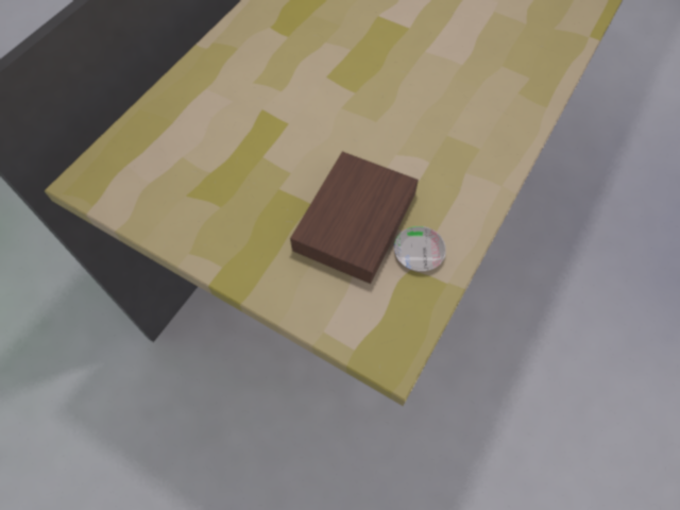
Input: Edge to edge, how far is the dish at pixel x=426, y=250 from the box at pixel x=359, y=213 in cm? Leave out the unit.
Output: 0.5
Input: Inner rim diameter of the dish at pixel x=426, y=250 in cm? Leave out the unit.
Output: 6.9
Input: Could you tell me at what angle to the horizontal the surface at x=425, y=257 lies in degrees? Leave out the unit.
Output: 0
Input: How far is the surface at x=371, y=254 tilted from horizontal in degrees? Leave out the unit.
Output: 0
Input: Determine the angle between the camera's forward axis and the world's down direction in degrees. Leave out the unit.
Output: 28
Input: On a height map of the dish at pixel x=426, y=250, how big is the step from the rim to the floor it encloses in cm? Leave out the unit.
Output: 0.9
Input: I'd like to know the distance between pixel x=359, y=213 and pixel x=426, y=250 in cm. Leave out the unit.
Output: 10.8
